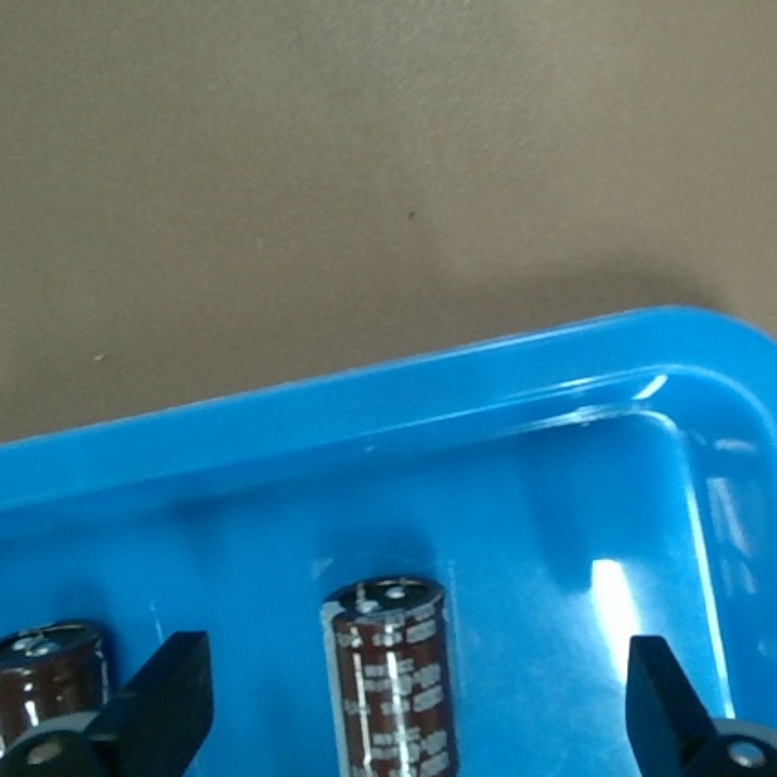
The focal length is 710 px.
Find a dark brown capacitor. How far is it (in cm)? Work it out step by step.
Position in the image: (382, 624)
Edge pixels: (332, 697), (450, 688)
Span in the image = √((450 − 332)² + (697 − 688)²) = 118 px
Real span ≈ 2.7 cm
Depth = focal length × real span ÷ span in the image = 710 × 2.7 ÷ 118 = 16.2 cm
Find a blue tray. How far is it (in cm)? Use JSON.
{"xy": [600, 480], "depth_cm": 18.2}
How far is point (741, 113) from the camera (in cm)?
17.5
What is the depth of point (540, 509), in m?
0.18
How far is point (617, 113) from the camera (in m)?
0.18
